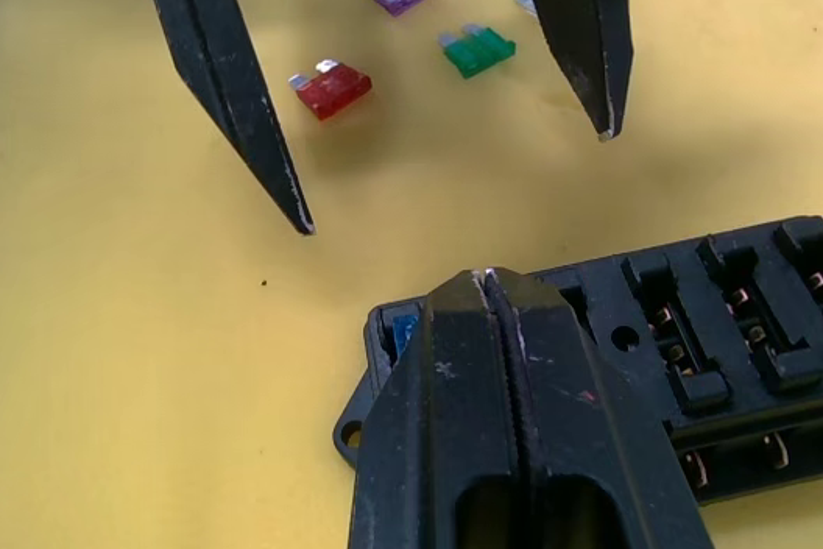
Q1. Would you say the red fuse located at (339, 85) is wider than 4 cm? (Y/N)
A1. N

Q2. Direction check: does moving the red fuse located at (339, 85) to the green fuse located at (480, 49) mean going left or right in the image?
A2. right

